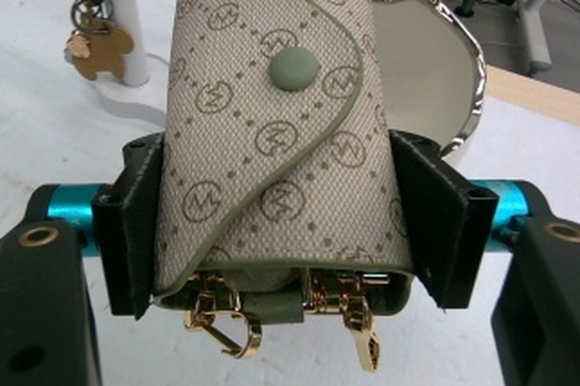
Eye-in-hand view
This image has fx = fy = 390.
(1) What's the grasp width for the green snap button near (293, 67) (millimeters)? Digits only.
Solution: 12
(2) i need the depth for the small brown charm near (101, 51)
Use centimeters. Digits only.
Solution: 25.4
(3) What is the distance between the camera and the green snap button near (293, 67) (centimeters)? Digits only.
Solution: 9.1
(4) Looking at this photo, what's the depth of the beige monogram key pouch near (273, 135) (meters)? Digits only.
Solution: 0.089
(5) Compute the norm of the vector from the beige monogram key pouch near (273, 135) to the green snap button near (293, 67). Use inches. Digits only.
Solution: 0.7
